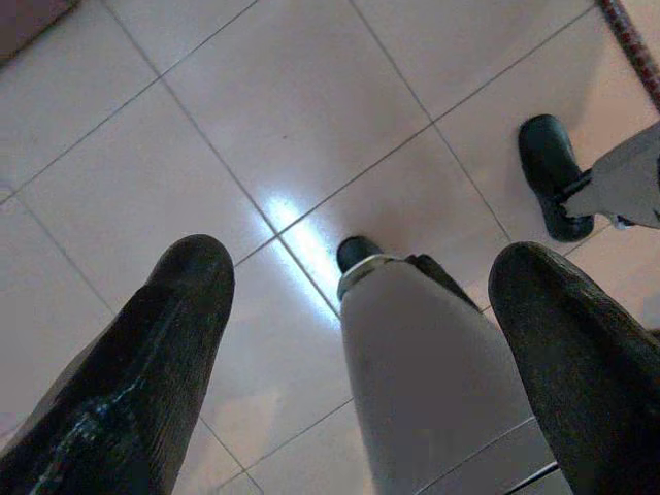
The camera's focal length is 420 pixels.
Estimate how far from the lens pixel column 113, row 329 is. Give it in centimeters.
It's 6.5 cm away.
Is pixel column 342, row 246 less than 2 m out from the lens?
Yes
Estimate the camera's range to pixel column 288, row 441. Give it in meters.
Maybe 0.707 m.
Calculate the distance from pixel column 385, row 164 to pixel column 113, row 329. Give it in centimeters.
Just about 58.9 cm.
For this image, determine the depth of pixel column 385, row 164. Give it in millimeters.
Estimated at 626 mm.
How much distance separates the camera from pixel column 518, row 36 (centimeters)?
59.5 cm from the camera.
